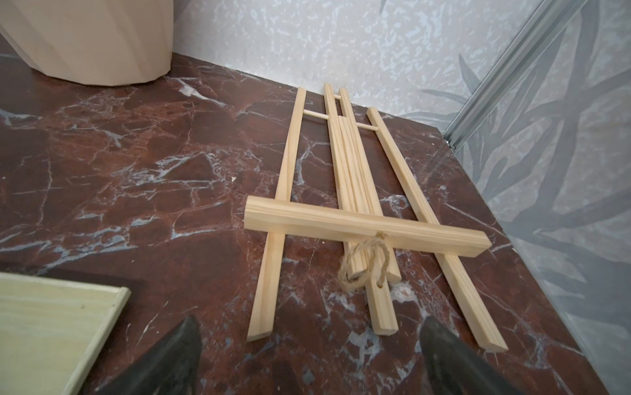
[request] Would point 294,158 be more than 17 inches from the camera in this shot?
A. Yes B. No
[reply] B.
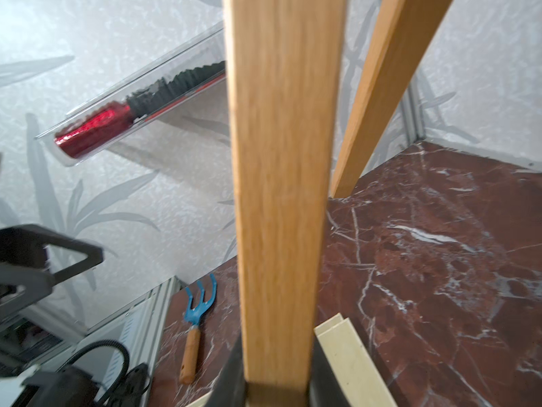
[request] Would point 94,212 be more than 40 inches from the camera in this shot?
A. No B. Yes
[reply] A.
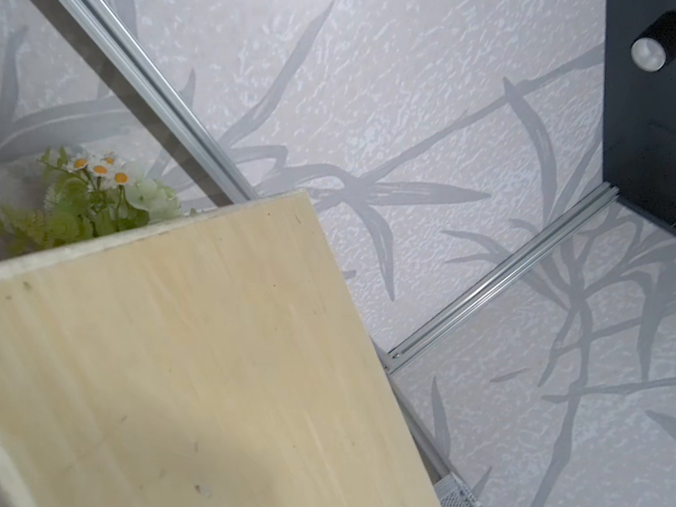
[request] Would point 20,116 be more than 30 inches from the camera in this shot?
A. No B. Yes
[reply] A.
